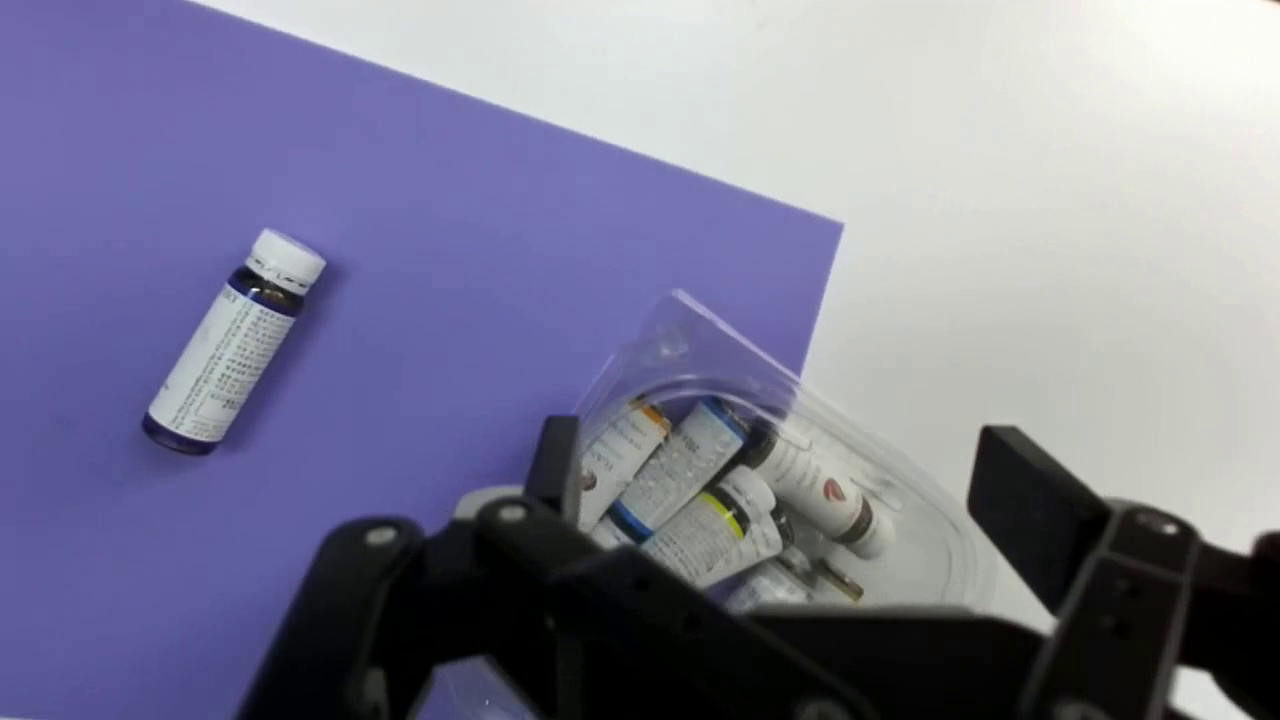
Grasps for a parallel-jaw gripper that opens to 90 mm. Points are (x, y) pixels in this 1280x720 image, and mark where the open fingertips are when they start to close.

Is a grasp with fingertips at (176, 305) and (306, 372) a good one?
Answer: Yes

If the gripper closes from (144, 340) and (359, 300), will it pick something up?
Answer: Yes

